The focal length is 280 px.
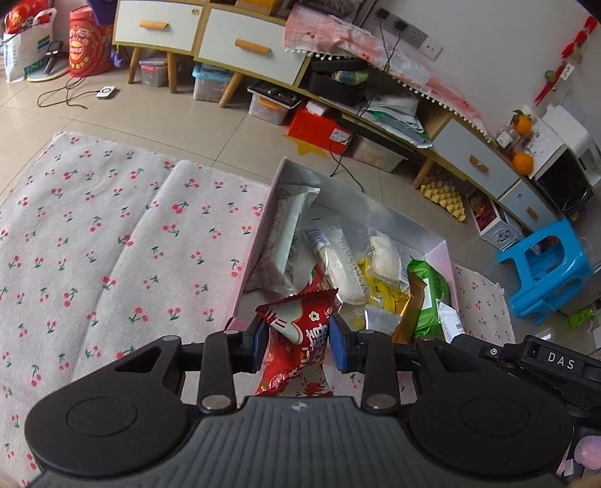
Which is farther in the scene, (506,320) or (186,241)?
(506,320)

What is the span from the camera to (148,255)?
229mm

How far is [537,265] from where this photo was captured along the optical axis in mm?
1149

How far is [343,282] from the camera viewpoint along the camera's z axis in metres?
0.26

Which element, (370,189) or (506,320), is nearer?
(506,320)

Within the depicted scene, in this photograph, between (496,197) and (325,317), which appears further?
(496,197)

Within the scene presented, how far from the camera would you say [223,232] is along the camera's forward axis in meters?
0.27

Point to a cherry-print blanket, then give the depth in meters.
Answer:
(113,233), 0.224 meters

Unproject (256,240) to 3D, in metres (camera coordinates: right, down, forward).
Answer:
(-0.034, -0.012, 0.227)

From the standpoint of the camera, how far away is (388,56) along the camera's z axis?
718 mm

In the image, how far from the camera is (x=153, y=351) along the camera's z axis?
8.3 cm

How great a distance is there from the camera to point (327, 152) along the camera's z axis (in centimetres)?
101.1

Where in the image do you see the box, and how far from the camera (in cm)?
(258, 240), 23.4 cm

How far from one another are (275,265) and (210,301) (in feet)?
0.21

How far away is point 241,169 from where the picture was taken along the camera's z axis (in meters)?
0.81

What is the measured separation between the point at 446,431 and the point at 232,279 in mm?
226

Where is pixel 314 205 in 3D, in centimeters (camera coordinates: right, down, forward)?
(2.1, -6.0, 33.8)

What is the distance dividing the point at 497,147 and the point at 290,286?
3.753 ft

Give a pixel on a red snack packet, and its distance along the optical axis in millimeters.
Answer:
(300,338), 140 millimeters

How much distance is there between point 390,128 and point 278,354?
951 millimetres
